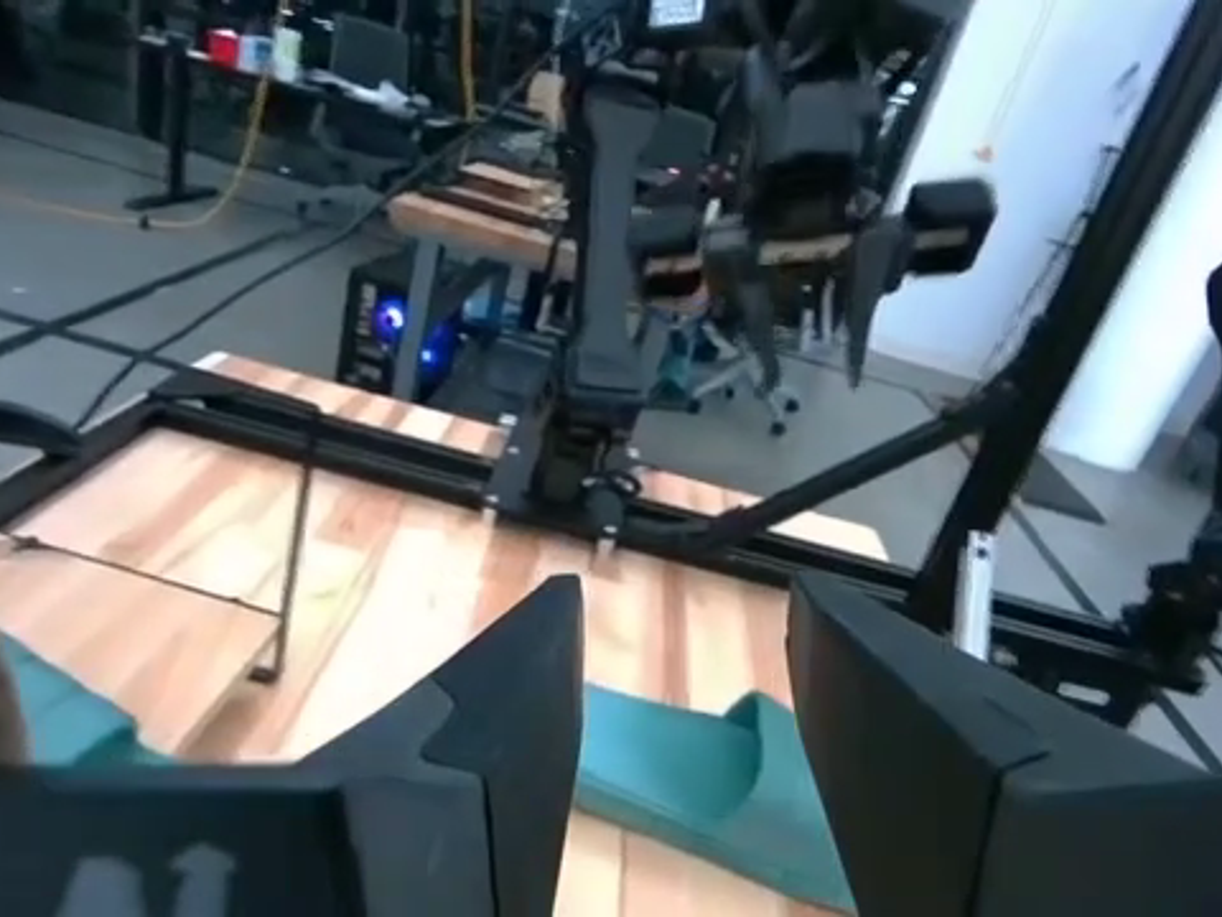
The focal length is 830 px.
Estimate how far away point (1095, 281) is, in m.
0.64
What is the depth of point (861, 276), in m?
0.43
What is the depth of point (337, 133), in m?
4.13
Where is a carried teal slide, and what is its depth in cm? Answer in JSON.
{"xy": [698, 778], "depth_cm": 48.4}
